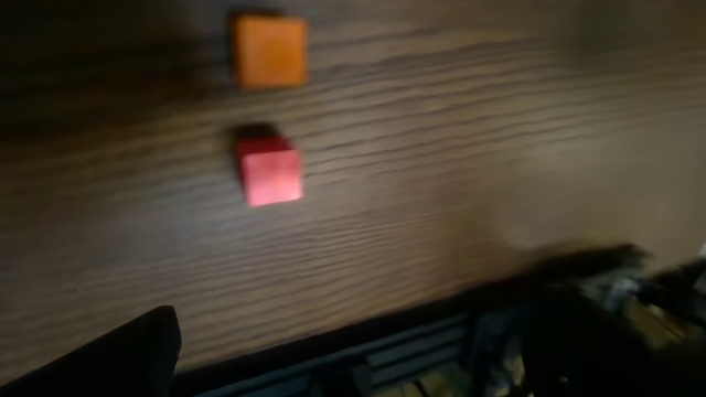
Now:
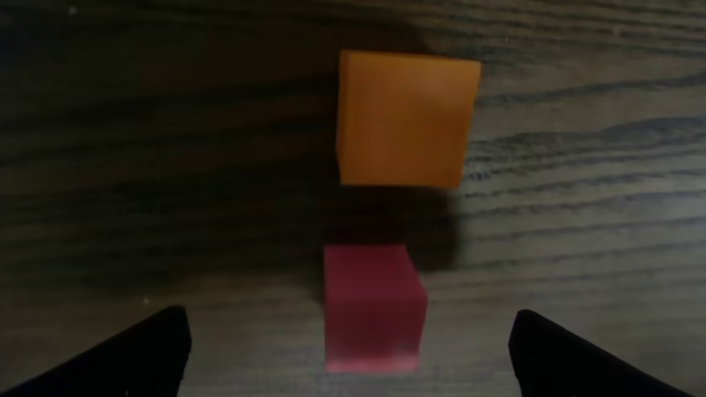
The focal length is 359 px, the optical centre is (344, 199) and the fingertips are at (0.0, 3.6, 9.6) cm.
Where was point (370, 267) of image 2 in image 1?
[266, 143]
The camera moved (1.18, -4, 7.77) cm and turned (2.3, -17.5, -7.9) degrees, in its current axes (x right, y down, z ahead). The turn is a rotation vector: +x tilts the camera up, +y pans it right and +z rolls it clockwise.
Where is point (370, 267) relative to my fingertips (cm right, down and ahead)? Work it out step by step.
Match in image 1: (266, 143)
Lens distortion: small
With the camera's turn undone = (266, 143) rotated by (-2.3, 17.5, 7.9) degrees = (384, 156)
Parallax in y = 156 - 267 = -111 px
Pixels from centre = 156 - 199 = -43 px
Depth = (focal length * move down - pixels from centre * move ahead) / parallax = (359 * (-4) - (-43) * 7.77) / (-111) = (-1436 - (-334.11)) / (-111) = -1101.89 / (-111) = 9.9 cm
Right of the camera = (x - centre x) * depth / focal length = (370 - 344) * 9.9 / 359 = 0.7 cm
Down from the camera = (y - centre y) * depth / focal length = (267 - 199) * 9.9 / 359 = 1.9 cm
Offset = (right, down, depth) - fingertips = (0.7, 1.9, 9.9) - (0.0, 3.6, 9.6) = (0.7, -1.7, 0.3) cm
Is that point where the fingertips would close? maybe
